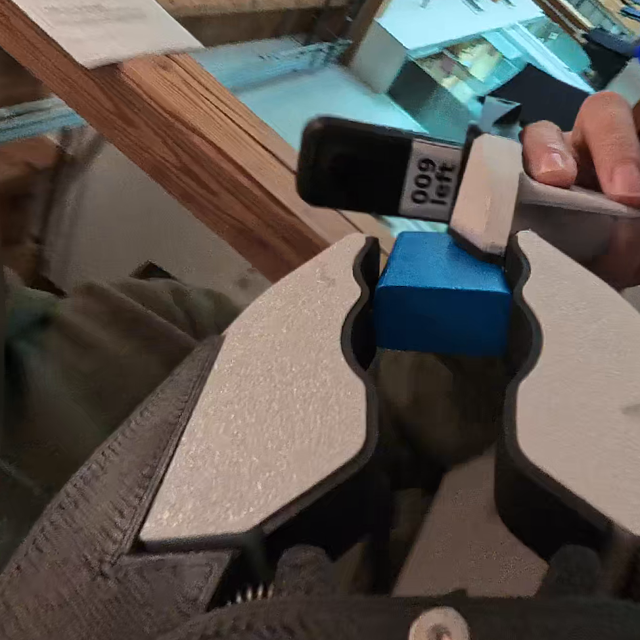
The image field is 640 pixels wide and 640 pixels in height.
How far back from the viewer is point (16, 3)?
993mm

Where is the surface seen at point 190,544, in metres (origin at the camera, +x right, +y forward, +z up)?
(-0.014, 0.070, -0.026)

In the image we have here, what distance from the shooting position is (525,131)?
0.19 m

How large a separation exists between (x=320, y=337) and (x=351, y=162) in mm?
181

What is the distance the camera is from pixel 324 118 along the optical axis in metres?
0.25

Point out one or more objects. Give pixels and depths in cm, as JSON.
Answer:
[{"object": "blue block", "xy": [441, 314], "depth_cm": 11.5}]

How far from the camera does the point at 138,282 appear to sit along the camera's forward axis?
1.662 ft

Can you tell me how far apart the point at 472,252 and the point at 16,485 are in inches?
13.22

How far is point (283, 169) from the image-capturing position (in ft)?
3.44

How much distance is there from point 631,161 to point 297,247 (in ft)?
2.89

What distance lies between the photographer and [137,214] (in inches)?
161.64

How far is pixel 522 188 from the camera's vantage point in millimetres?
144

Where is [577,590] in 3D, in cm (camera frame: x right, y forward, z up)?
(2.8, 5.5, -2.9)

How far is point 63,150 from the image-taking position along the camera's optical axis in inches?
162.59
